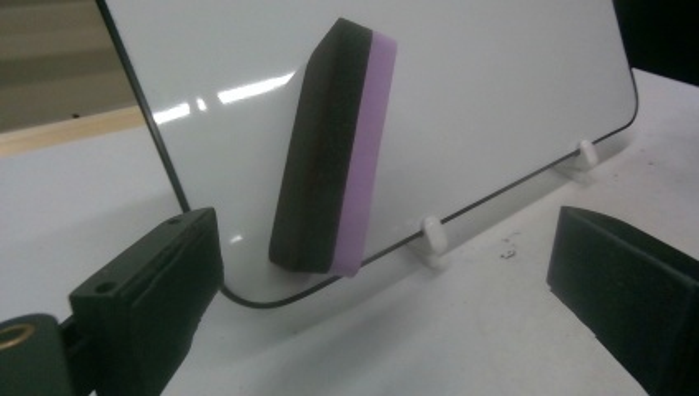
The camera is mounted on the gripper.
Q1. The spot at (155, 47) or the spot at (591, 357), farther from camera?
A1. the spot at (591, 357)

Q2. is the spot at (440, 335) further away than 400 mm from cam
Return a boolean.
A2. false

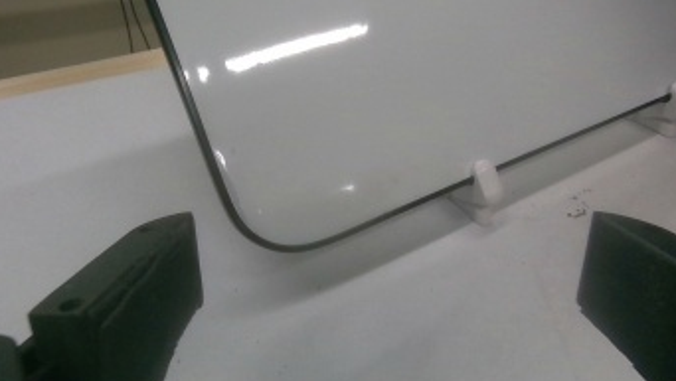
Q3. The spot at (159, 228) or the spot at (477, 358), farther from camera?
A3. the spot at (477, 358)

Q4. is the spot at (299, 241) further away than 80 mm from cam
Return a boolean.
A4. true

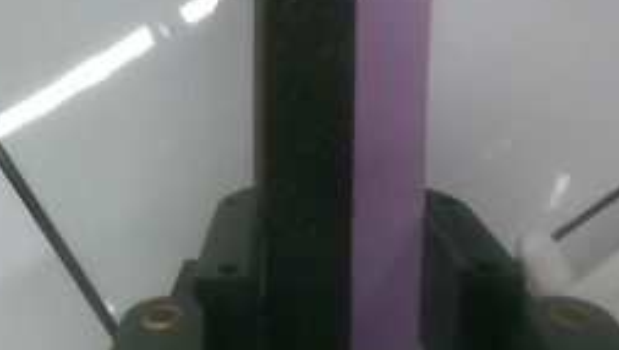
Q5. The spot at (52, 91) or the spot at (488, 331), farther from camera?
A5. the spot at (52, 91)

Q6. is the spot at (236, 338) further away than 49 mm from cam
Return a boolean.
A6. true

